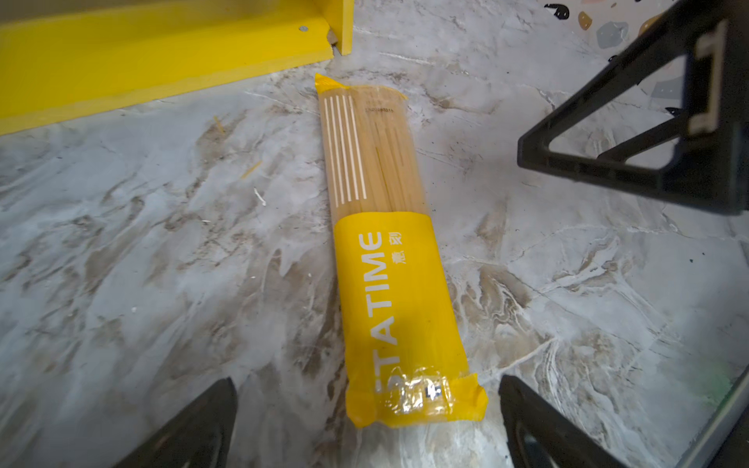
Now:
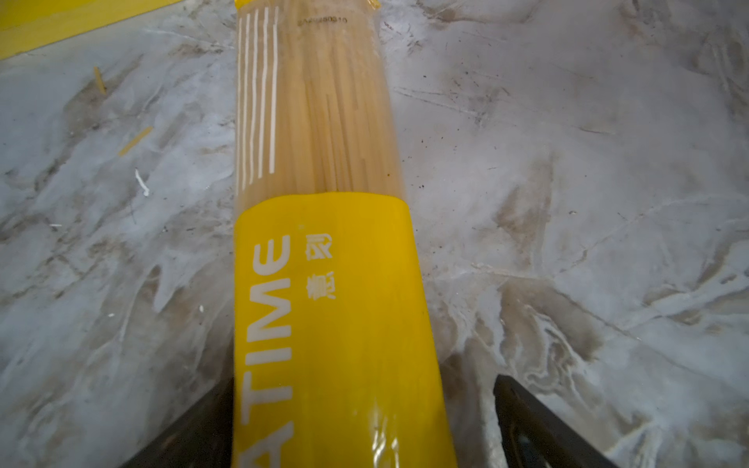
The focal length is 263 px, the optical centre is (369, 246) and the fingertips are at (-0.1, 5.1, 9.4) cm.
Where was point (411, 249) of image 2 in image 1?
[435, 243]
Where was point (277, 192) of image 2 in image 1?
[368, 209]
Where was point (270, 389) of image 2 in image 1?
[380, 302]
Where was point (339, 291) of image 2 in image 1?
[407, 260]
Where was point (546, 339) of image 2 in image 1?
[503, 296]
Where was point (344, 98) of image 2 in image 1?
[396, 158]
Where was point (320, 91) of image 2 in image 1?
[383, 154]
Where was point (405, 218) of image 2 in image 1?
[431, 227]
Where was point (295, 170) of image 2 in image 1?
[374, 197]
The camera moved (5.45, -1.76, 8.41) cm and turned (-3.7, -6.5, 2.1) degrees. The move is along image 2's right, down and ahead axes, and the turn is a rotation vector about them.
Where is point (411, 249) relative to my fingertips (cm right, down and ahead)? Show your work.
Same point in image 1: (435, 243)
Lens distortion: small
With the camera's turn undone = (435, 243) rotated by (3.7, 6.5, -2.1) degrees = (468, 222)
Shift in x = 468 - 411 = 57 px
Pixels from centre = 468 - 369 = 99 px
Depth = (focal length * move right - pixels from centre * move ahead) / shift = (263 * 5.45 - 99 * 8.41) / 57 = (1433.35 - 832.59) / 57 = 600.76 / 57 = 10.5 cm
Right of the camera = (x - centre x) * depth / focal length = (411 - 369) * 10.5 / 263 = 1.7 cm
Down from the camera = (y - centre y) * depth / focal length = (249 - 246) * 10.5 / 263 = 0.1 cm
Offset = (right, down, depth) - fingertips = (1.7, 0.1, 10.5) - (-0.1, 5.1, 9.4) = (1.8, -5.0, 1.1) cm
Between the fingers? no
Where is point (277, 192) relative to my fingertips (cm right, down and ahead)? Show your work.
Same point in image 1: (368, 209)
Lens distortion: small
With the camera's turn undone = (368, 209) rotated by (3.7, 6.5, -2.1) degrees = (396, 191)
Shift in x = 396 - 277 = 119 px
Pixels from centre = 396 - 369 = 27 px
Depth = (focal length * move right - pixels from centre * move ahead) / shift = (263 * 5.45 - 27 * 8.41) / 119 = (1433.35 - 227.07) / 119 = 1206.28 / 119 = 10.1 cm
Right of the camera ~ -3.5 cm
Down from the camera ~ -1.9 cm
Offset = (right, down, depth) - fingertips = (-3.5, -1.9, 10.1) - (-0.1, 5.1, 9.4) = (-3.4, -7.0, 0.7) cm
Between the fingers? no
